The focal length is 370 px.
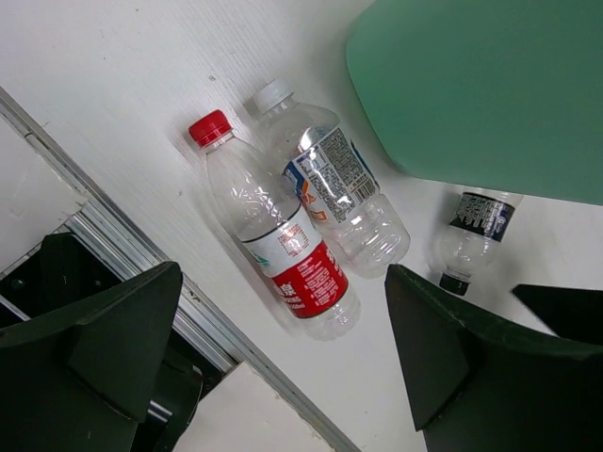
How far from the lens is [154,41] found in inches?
11.84

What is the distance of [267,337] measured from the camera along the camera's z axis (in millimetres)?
381

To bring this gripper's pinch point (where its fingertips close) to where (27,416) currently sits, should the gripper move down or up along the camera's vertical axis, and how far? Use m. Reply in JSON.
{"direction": "down", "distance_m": 0.018}

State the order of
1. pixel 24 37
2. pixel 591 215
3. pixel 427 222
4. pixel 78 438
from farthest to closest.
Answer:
pixel 591 215 → pixel 427 222 → pixel 24 37 → pixel 78 438

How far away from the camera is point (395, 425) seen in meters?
0.458

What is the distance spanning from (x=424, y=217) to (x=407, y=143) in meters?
0.119

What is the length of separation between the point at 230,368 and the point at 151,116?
251mm

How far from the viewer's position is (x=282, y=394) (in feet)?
1.303

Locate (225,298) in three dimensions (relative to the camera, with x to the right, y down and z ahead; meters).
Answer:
(-0.067, 0.066, 0.359)

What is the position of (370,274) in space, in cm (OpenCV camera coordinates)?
(7.2, 4.2, 34.7)

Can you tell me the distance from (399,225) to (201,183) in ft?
0.610

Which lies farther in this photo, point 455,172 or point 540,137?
point 455,172

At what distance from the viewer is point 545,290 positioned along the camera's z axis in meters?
0.345

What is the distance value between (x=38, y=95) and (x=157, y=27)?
10.7 centimetres

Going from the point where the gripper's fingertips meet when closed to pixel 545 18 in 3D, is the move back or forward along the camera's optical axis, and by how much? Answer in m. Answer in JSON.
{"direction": "forward", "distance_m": 0.019}

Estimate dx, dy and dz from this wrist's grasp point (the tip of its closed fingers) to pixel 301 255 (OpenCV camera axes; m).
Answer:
(0.012, 0.005, 0.160)

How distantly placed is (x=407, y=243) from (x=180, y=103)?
239 mm

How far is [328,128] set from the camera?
0.300 m

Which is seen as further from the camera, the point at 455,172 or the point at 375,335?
the point at 375,335

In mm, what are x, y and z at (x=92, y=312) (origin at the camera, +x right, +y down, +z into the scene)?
(-51, 21, 93)

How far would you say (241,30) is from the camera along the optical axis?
32.1cm

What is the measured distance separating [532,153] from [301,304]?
0.206 metres

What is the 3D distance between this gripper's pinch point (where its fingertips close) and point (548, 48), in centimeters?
16.5

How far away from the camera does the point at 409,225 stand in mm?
416

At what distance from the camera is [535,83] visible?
7.49 inches

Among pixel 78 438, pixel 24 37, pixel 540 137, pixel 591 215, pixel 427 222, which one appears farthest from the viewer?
pixel 591 215
